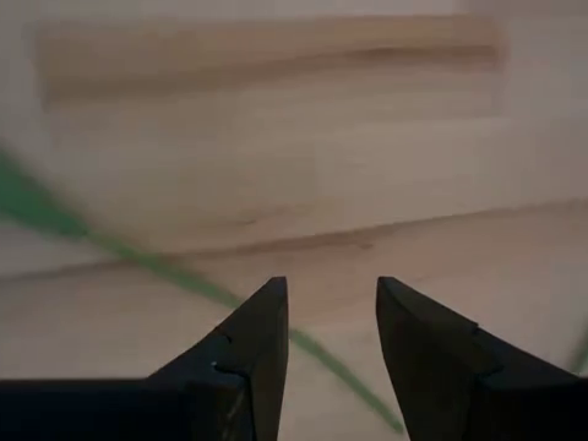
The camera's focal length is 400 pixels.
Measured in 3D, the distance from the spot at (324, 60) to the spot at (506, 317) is 0.177 m.
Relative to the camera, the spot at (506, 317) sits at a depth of 0.227 m.
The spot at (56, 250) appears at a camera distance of 0.161 m.
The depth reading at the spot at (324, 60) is 0.170 m.
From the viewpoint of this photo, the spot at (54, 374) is 0.172 m away.
